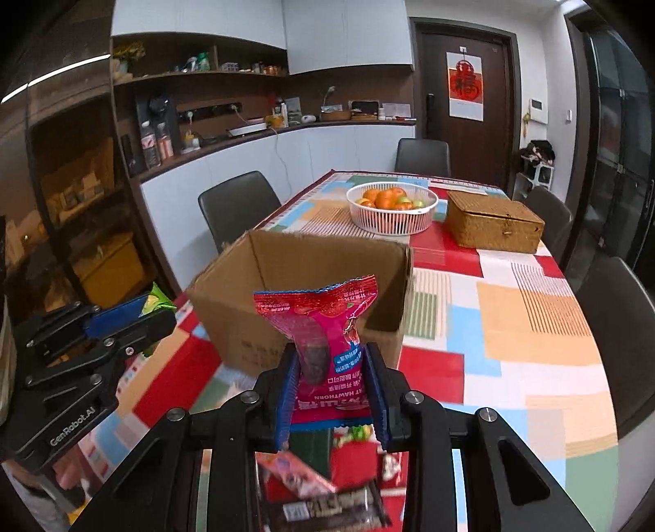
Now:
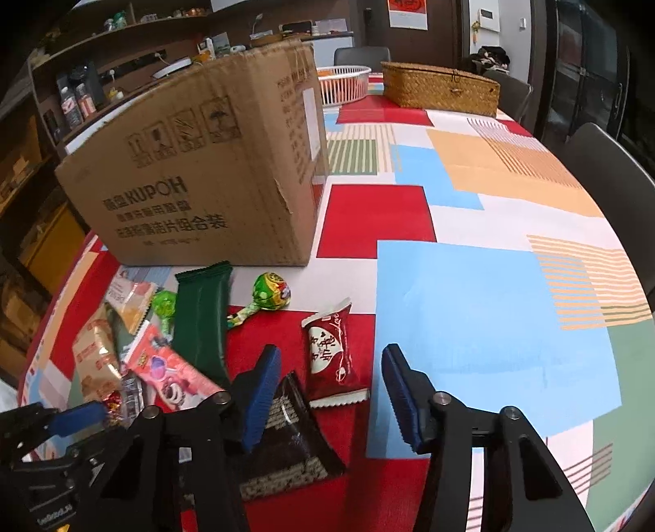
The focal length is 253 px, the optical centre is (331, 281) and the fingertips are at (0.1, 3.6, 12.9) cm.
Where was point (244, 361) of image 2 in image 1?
[345, 471]
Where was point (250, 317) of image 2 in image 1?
[347, 443]
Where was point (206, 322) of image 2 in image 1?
[319, 440]
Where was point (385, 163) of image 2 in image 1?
[441, 324]
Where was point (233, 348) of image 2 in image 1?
[336, 461]
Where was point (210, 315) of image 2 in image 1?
[322, 437]
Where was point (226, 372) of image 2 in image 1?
[331, 473]
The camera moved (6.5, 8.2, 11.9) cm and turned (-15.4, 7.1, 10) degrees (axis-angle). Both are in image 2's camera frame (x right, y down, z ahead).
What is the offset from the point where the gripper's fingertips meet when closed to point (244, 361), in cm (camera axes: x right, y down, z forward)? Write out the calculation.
Match in image 1: (345, 471)
Lens distortion: too large to triangulate
Depth by eye ≈ 15.2 cm
Right of the camera ≈ -5.6 cm
Down from the camera ≈ 5.1 cm
Offset = (right, down, depth) - fingertips = (-5.6, 5.1, 15.2) - (0.1, 3.6, 12.9) = (-5.7, 1.5, 2.3) cm
Is that point where the fingertips would close? no
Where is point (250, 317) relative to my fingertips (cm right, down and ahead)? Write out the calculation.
Match in image 1: (347, 443)
Lens distortion: too large to triangulate
Depth by eye ≈ 17.1 cm
Right of the camera ≈ -5.7 cm
Down from the camera ≈ 2.5 cm
Offset = (right, down, depth) - fingertips = (-5.7, 2.5, 17.1) - (0.1, 3.6, 12.9) = (-5.8, -1.1, 4.2) cm
Is that point where the fingertips would close? no
